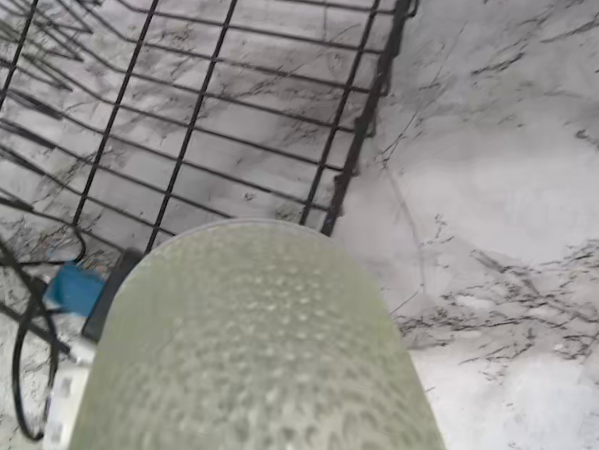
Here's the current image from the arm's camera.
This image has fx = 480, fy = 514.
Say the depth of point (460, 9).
332 millimeters
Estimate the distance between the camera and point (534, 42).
313 millimeters
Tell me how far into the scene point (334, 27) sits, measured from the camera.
360 millimeters
